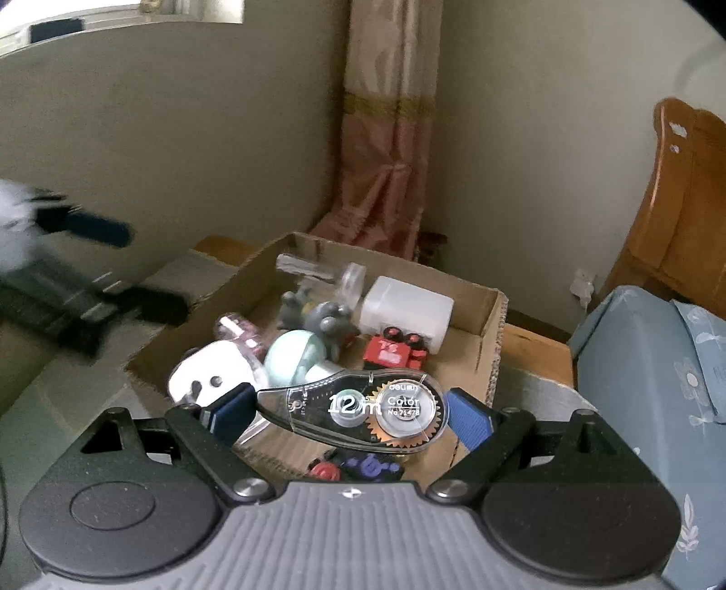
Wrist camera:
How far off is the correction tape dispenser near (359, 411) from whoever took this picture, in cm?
Maybe 13 cm.
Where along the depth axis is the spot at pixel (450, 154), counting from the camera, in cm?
Approximately 99 cm.
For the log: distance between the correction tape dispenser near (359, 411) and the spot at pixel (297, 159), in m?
Roughly 0.74 m.
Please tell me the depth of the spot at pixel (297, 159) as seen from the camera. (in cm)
About 74 cm.
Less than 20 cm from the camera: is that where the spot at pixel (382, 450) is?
yes
